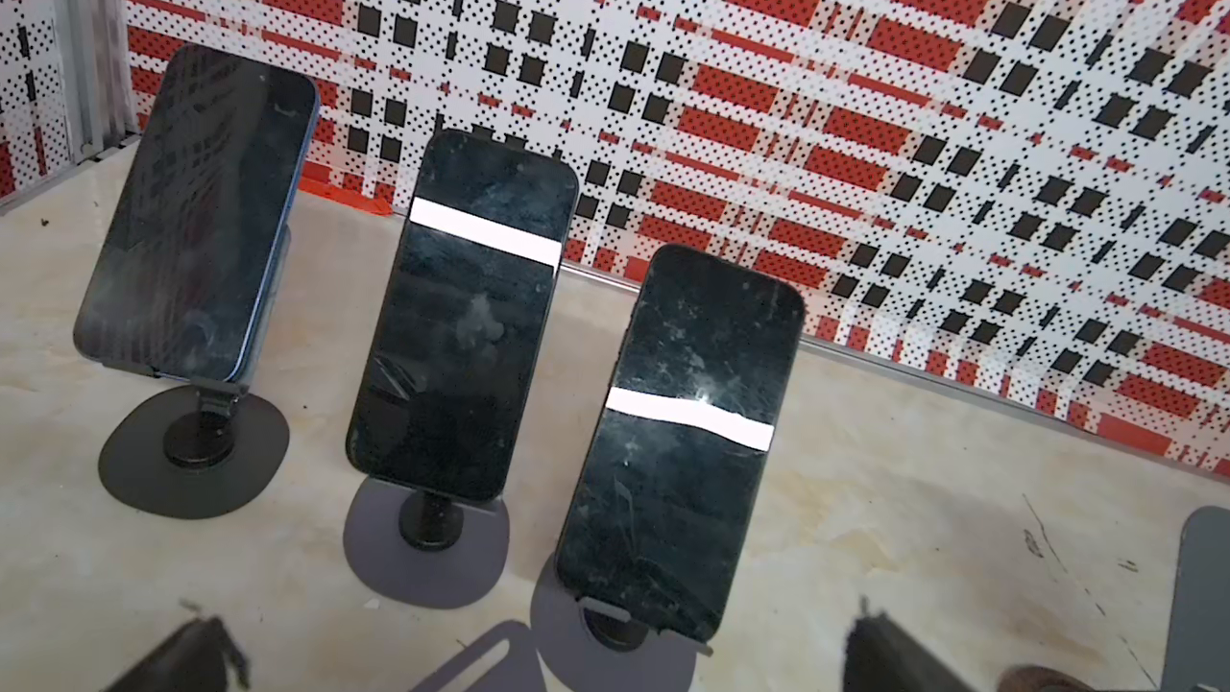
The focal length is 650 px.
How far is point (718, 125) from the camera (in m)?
0.555
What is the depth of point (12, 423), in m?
0.321
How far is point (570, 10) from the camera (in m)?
0.521
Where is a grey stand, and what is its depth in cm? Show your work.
Location: (422, 556)
Edge pixels: (343, 532), (505, 561)
Apparent size = √((505 − 343)² + (561 − 532)²) = 165 px
Real size ≈ 8.3 cm
Distance = focal length × real size / apparent size = 650 × 8.3 / 165 = 32.7 cm
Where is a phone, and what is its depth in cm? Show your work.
Location: (448, 372)
Edge pixels: (384, 295), (540, 337)
Apparent size = √((540 − 384)² + (337 − 295)²) = 162 px
Real size ≈ 7.1 cm
Distance = focal length × real size / apparent size = 650 × 7.1 / 162 = 28.5 cm
